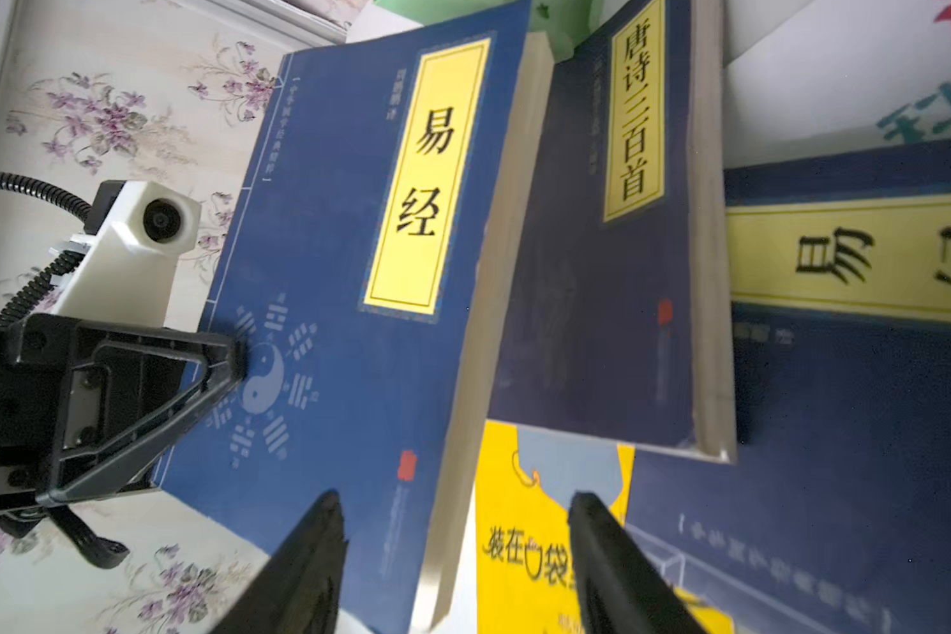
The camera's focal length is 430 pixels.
**To point directly at the yellow label located at (419, 212), which way does the arm need to shift in the wrist camera view, upward or downward?
(a) down (b) up**
b

**my fingertips and the navy book located at (368, 262), less than 30 mm apart?
(a) Yes (b) No**
b

**30 mm forward along the gripper axis — would that still leave it short of the yellow label located at (419, 212)?
(a) Yes (b) No**
a

